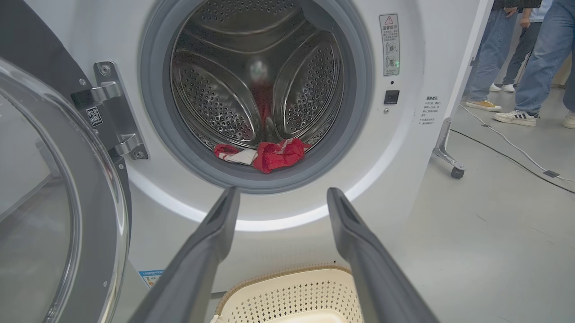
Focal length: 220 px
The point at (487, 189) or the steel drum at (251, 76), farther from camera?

The point at (487, 189).

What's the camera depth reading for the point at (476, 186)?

Approximately 33.6 in.

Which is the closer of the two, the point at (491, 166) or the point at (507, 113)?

The point at (491, 166).

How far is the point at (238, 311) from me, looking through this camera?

Approximately 15.8 in.

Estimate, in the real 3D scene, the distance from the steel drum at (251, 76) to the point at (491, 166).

Approximately 44.8 in.

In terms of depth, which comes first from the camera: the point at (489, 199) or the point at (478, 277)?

The point at (478, 277).

